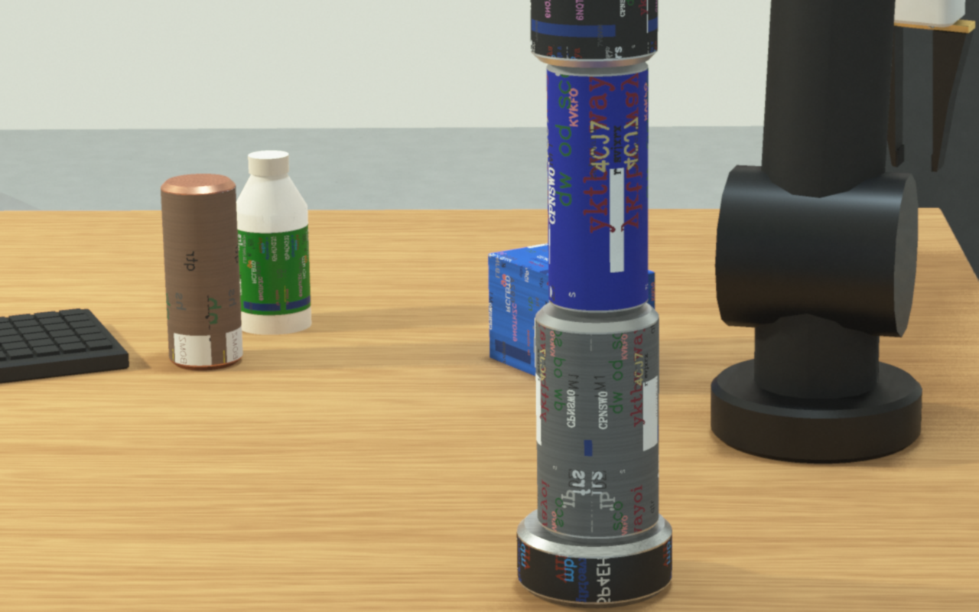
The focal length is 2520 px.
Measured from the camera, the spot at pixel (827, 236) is 1.6 meters away.
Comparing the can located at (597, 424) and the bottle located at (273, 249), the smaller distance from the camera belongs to the can.
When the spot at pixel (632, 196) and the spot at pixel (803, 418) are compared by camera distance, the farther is the spot at pixel (803, 418).
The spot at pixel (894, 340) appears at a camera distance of 1.8 meters.
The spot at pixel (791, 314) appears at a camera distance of 1.6 meters.
